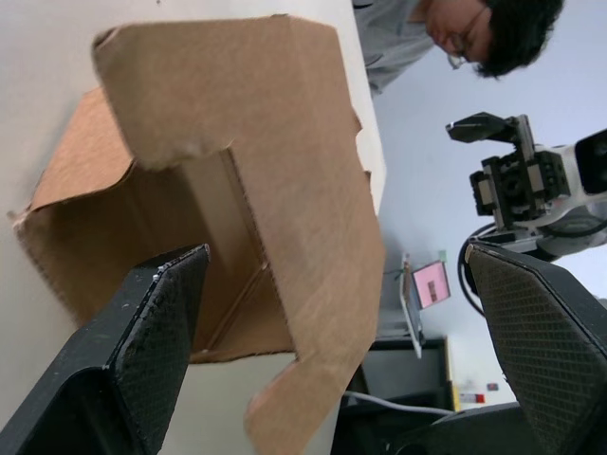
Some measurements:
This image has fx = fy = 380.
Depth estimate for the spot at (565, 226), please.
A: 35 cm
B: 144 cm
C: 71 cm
A: 35 cm
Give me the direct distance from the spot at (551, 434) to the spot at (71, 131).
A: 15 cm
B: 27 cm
A: 15 cm
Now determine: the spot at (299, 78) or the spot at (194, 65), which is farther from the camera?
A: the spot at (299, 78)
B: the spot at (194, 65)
A: the spot at (299, 78)
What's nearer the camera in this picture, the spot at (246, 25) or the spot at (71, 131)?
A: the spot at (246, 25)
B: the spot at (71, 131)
A: the spot at (246, 25)
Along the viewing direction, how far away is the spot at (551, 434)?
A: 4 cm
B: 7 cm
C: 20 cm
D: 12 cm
B: 7 cm
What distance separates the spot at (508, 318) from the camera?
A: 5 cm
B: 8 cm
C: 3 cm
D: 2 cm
B: 8 cm
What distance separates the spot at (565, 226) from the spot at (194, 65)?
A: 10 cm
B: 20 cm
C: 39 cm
C: 39 cm
